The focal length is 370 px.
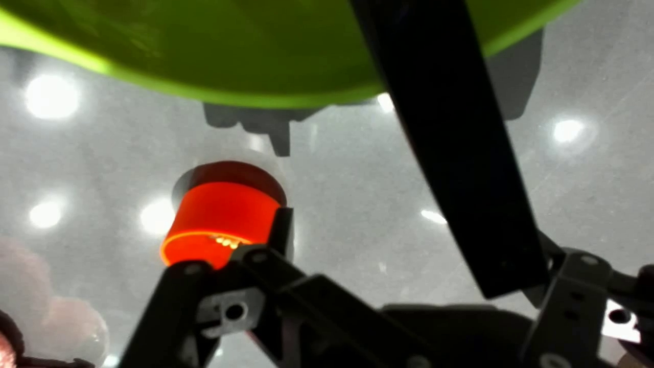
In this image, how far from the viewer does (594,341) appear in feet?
0.250

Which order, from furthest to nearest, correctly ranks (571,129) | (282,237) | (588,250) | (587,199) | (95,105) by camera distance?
(588,250)
(587,199)
(571,129)
(95,105)
(282,237)

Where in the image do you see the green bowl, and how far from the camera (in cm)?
(230, 66), 9.7 cm

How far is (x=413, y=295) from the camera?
0.288 meters

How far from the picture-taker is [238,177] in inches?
7.99

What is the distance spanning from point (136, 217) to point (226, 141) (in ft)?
0.255

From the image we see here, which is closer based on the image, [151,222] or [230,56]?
[230,56]

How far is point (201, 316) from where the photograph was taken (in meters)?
0.092

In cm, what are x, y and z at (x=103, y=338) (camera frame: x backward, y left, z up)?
(-29.2, 17.4, -12.0)

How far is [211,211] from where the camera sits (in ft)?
0.582

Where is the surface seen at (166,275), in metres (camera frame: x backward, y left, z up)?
(-0.105, 0.045, -0.026)

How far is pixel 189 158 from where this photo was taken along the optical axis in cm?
19.9

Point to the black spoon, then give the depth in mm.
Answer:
(460, 154), 81 mm

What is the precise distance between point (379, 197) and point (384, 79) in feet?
0.499

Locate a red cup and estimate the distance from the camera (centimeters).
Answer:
(225, 214), 17.7 centimeters

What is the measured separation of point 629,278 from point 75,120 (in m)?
0.233

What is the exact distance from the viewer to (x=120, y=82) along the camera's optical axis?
0.171 metres

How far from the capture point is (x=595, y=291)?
3.73 inches

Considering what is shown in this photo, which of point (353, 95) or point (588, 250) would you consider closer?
point (353, 95)

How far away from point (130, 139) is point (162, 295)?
0.121m
